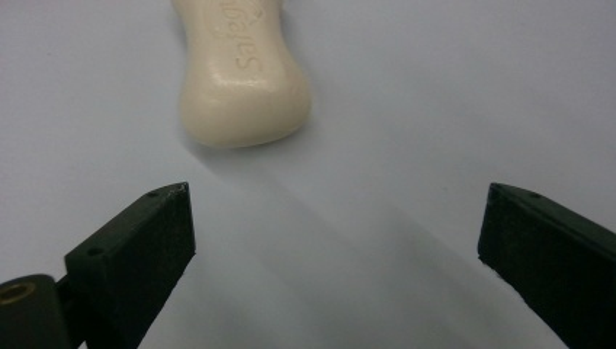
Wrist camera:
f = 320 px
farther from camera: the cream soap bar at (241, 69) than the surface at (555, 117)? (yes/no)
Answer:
no
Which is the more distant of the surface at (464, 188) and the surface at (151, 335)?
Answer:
the surface at (464, 188)
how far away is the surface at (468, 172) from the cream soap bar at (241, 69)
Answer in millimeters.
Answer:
104 mm
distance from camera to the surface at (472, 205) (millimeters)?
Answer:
133 mm
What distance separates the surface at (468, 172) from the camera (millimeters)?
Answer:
138 mm
